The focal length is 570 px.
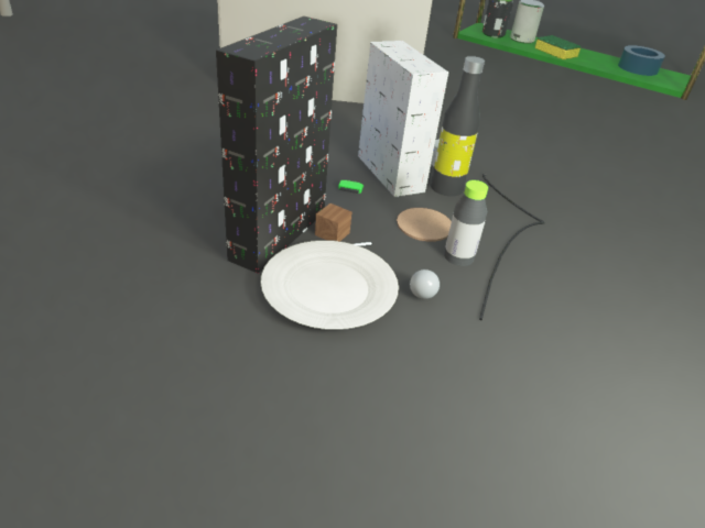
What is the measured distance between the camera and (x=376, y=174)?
3.421 feet

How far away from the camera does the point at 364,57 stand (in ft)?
4.091

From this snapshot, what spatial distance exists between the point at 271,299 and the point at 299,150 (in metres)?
0.207

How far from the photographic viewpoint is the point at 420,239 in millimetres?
897

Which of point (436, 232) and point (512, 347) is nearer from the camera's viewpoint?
point (512, 347)

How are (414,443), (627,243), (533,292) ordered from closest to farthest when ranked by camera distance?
(414,443), (533,292), (627,243)

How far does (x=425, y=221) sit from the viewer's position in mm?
934

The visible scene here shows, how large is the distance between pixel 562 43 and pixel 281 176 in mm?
1276

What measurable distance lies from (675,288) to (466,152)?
38.4cm

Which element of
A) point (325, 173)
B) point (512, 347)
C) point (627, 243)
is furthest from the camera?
point (627, 243)

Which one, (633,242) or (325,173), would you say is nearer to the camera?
(325,173)

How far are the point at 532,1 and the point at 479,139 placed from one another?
2.561 feet

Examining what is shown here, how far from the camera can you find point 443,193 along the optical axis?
1.012 metres

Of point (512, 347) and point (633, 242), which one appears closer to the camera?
point (512, 347)

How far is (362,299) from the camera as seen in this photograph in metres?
0.768

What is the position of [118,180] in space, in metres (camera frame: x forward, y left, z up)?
(0.955, 0.390, 0.139)

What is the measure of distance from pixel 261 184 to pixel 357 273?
0.190 m

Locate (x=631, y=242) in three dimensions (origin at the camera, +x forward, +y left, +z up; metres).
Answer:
(0.948, -0.462, 0.036)

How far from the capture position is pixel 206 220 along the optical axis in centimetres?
88.8

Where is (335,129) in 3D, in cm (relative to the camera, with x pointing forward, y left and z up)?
(118.8, 3.5, 28.0)

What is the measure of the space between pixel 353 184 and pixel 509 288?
1.096 ft

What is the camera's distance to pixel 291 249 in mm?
825

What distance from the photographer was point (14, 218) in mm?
847
